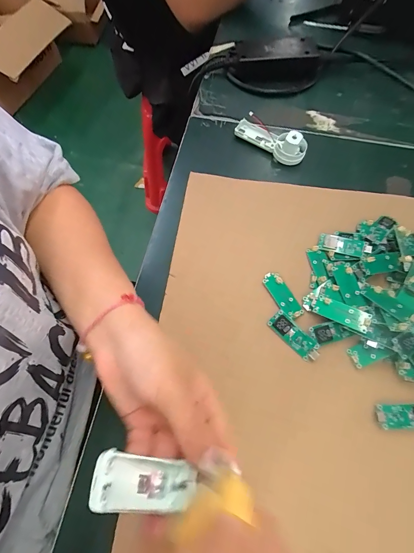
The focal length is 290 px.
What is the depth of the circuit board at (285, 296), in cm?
28.5
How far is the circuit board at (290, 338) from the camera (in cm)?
26.6
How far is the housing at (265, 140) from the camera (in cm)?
36.4
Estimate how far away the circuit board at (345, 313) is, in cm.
26.6
